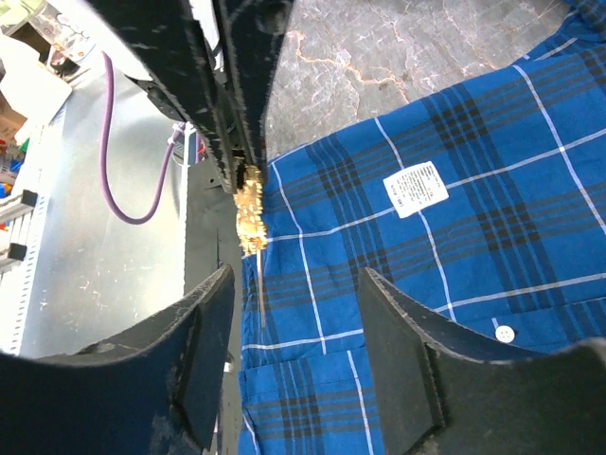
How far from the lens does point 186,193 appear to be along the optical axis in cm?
51.2

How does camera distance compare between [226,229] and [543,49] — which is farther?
[226,229]

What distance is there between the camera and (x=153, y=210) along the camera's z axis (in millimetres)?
498

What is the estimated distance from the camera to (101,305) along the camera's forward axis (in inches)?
20.66

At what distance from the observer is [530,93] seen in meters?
0.31

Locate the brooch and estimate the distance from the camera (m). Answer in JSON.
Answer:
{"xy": [249, 209], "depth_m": 0.143}

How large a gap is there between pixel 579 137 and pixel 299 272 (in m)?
0.27

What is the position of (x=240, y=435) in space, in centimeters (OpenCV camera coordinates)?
(-5.9, 20.3, 36.0)

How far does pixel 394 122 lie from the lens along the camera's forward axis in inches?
14.08

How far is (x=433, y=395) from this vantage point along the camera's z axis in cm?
7.0

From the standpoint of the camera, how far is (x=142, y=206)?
21.77 inches

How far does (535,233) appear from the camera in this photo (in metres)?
0.30

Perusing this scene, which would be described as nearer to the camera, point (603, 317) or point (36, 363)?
point (36, 363)

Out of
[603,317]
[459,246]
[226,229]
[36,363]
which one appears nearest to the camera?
[36,363]

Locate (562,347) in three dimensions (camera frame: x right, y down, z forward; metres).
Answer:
(0.190, 0.087, 0.266)

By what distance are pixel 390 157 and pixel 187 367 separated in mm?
322

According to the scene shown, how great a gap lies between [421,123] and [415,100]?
0.06 m

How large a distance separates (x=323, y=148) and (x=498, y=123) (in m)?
0.17
